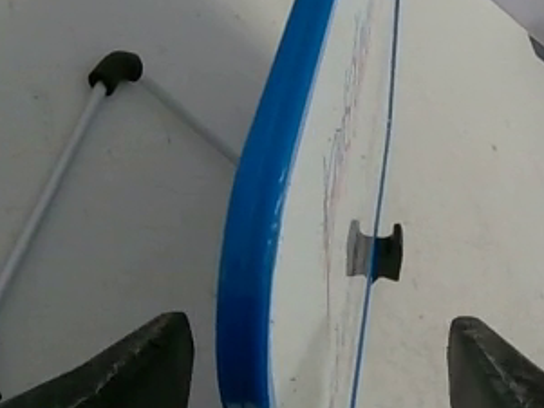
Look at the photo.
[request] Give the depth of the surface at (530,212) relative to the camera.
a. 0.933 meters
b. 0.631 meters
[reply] b
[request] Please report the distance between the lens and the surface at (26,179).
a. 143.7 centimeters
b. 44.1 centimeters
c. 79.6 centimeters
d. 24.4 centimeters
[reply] d
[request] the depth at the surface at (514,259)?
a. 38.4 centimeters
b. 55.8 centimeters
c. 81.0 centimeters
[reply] b
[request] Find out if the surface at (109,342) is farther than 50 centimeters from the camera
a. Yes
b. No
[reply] b
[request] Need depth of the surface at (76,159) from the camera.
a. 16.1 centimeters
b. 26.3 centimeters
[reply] b
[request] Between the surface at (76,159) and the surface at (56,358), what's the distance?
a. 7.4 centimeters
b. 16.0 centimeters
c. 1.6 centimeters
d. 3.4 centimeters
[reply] a
